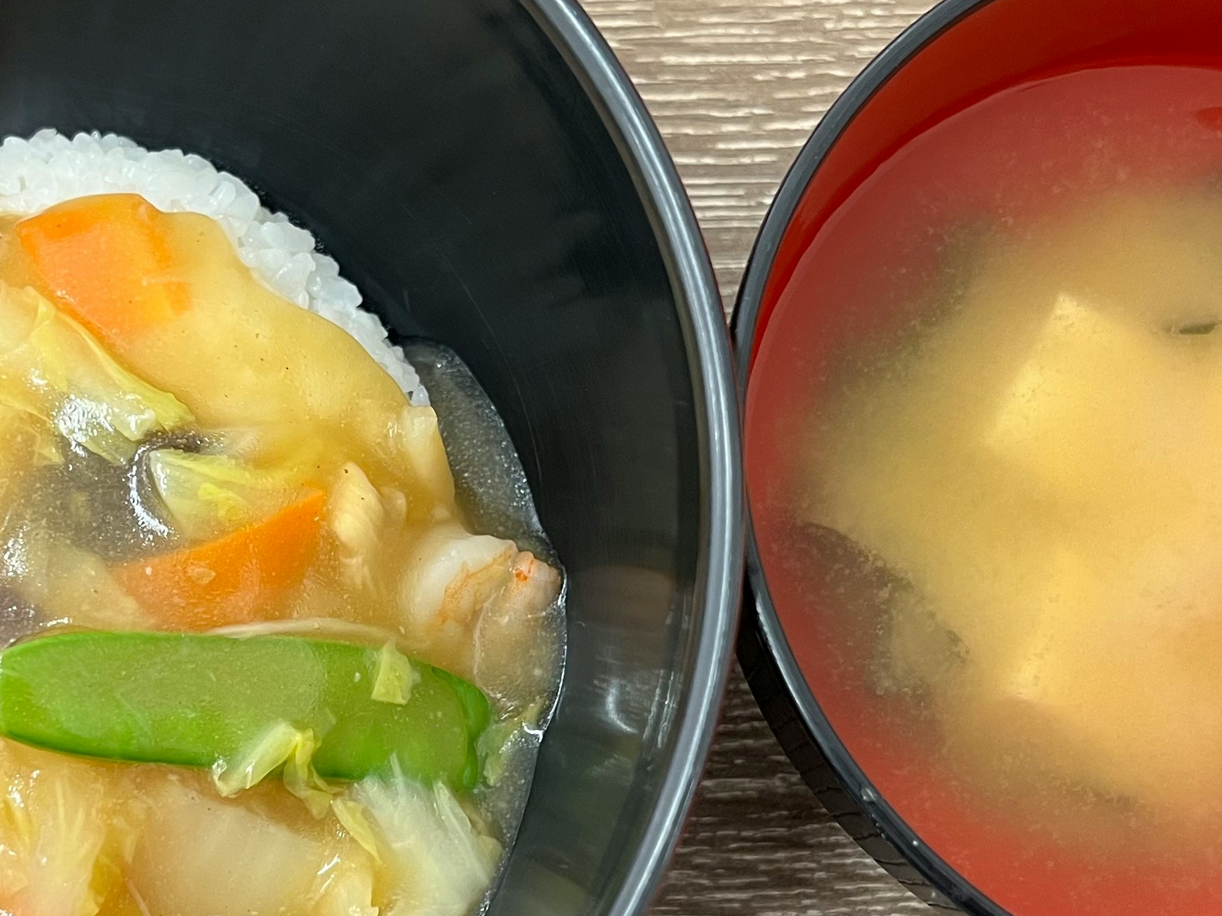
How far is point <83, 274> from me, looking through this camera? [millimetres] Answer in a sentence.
Point <83, 274> sits 227 mm from the camera.
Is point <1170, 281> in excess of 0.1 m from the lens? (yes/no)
yes
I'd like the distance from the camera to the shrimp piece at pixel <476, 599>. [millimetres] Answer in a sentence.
Looking through the camera, the shrimp piece at pixel <476, 599> is about 223 mm away.
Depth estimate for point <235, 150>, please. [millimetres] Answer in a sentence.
The camera is separated from point <235, 150> by 244 mm.
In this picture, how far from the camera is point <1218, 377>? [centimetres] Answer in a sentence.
Point <1218, 377> is at a depth of 23.7 cm.
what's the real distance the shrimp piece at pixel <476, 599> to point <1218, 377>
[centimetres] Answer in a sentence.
Measured in 3D, the distance from the shrimp piece at pixel <476, 599> to point <1218, 377> is 9.1 cm.
